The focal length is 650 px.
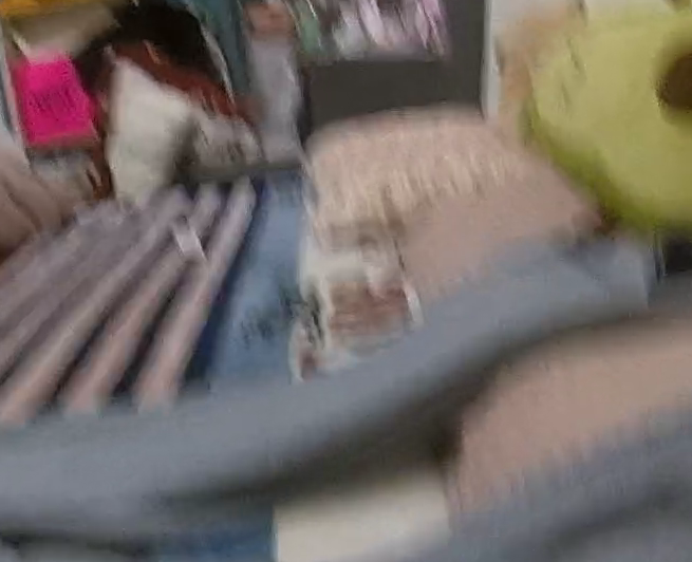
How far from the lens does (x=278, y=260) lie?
83.7cm

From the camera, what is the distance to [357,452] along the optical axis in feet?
1.207

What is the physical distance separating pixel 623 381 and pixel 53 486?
342 millimetres

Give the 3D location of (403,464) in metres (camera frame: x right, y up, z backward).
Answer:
(0.037, -0.110, -0.388)

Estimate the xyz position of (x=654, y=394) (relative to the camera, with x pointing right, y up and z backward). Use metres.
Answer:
(0.158, -0.045, -0.300)

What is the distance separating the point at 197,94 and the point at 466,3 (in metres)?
0.956

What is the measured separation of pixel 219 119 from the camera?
2002mm

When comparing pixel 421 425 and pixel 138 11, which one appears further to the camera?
pixel 138 11

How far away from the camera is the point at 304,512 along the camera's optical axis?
0.358 metres

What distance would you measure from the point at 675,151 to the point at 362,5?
1188mm

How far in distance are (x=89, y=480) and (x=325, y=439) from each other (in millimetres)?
153

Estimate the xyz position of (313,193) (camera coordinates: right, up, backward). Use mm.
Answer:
(-55, 160, -1190)

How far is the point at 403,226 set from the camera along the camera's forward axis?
0.887m

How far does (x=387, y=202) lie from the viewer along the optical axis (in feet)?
2.938

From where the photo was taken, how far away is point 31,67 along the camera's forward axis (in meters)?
2.542

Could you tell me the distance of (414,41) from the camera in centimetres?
146.0

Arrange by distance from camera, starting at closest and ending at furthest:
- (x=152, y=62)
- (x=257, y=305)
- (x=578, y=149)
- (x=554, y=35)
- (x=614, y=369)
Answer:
(x=614, y=369) → (x=578, y=149) → (x=257, y=305) → (x=554, y=35) → (x=152, y=62)

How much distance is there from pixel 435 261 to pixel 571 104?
0.222 meters

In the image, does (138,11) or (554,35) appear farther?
(138,11)

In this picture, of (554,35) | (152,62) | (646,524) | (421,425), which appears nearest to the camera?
(646,524)

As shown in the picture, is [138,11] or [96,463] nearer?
[96,463]

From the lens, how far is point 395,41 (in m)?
1.488

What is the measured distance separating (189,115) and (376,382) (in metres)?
1.716
